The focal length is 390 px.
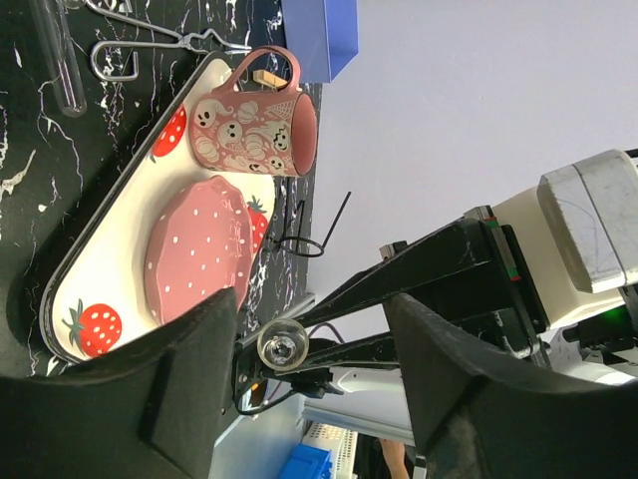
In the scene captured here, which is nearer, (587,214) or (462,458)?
(462,458)

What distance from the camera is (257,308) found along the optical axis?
64.2cm

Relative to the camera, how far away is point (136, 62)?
33.2 centimetres

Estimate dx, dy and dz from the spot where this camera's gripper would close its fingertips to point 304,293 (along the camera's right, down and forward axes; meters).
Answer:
(-0.034, 0.096, 0.737)

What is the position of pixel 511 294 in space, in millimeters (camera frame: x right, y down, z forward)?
(79, 21, 160)

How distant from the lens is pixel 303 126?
44.1 centimetres

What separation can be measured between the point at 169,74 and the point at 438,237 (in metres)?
0.326

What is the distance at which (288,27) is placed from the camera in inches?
24.10

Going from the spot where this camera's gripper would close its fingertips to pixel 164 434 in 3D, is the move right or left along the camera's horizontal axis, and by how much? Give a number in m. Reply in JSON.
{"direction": "left", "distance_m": 0.026}

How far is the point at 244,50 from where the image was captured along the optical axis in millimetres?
508

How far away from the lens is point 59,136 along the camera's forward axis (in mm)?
275

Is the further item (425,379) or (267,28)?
(267,28)

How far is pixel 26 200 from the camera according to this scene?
0.845 feet

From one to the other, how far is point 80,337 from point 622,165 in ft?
1.154

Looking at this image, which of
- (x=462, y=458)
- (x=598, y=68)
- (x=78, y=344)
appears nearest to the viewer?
(x=462, y=458)

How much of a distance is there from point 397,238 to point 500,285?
0.724 meters

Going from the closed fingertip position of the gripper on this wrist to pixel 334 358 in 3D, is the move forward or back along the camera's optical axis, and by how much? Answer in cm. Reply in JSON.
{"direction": "forward", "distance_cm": 5.0}

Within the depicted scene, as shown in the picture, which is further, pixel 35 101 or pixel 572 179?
pixel 35 101

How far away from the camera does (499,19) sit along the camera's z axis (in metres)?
0.789

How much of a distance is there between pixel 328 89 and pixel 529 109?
0.430 meters

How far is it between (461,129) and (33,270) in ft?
2.604

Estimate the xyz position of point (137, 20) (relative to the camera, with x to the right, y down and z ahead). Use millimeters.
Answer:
(-157, -190, 329)

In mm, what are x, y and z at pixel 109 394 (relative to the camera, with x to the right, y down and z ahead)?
(-28, 20, 51)

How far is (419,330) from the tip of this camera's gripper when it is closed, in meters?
0.056

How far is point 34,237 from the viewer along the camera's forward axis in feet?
0.871

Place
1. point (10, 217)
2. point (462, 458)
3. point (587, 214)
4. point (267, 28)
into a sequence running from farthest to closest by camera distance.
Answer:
point (267, 28) → point (10, 217) → point (587, 214) → point (462, 458)

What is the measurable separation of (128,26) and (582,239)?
362 mm
